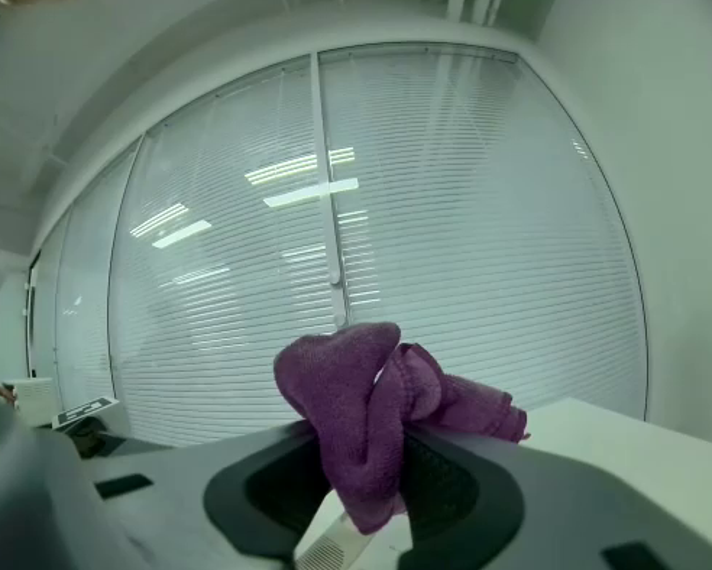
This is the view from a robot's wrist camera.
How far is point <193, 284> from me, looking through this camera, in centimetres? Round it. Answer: 64
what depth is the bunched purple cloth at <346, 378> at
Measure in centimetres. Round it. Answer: 9
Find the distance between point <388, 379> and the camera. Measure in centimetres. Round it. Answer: 9
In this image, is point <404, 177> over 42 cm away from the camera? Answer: yes
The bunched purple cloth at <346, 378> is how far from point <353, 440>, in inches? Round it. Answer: 1
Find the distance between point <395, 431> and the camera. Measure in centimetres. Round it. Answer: 8
